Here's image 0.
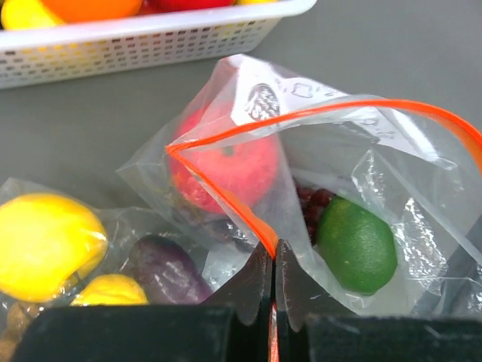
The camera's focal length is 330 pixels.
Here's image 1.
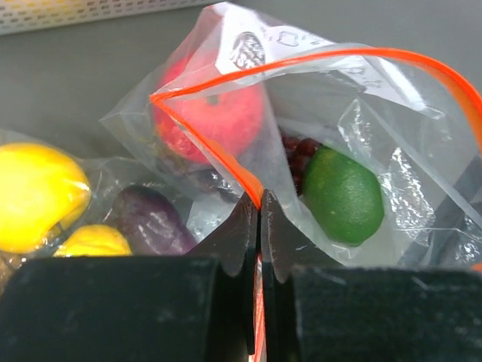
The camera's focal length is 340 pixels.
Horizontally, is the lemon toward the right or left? Left
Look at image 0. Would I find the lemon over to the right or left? Left
